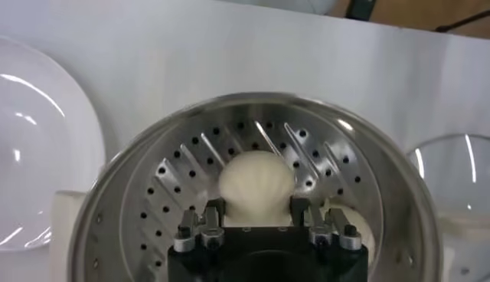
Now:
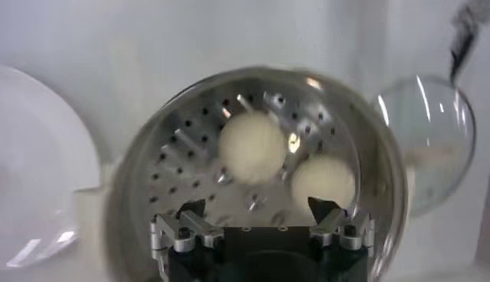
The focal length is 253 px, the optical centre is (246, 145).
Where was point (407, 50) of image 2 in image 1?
[458, 103]
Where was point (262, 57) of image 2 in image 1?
[294, 84]
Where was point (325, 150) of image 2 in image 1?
[345, 200]
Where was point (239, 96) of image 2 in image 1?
[256, 122]
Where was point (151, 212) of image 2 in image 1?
[139, 228]
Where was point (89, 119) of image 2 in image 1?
[106, 116]
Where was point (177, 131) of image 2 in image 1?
[182, 146]
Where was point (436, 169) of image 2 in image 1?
[476, 245]
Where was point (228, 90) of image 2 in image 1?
[245, 113]
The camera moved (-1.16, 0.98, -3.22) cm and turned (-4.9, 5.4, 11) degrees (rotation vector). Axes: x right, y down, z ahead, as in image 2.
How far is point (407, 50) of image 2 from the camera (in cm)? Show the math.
In image 1: (458, 103)
Lens distortion: small
With the camera's turn undone = (458, 103) rotated by (4.9, -5.4, -11) degrees = (412, 48)
Parallax in x = 412 - 407 = 5 px, too small to triangulate
Depth by eye: about 46.8 cm
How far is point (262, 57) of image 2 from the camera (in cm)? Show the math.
In image 1: (294, 84)
Lens distortion: small
With the camera's turn undone = (294, 84) rotated by (4.9, -5.4, -11) degrees = (256, 56)
Parallax in x = 256 - 262 = -6 px, too small to triangulate
Depth by eye: about 42.0 cm
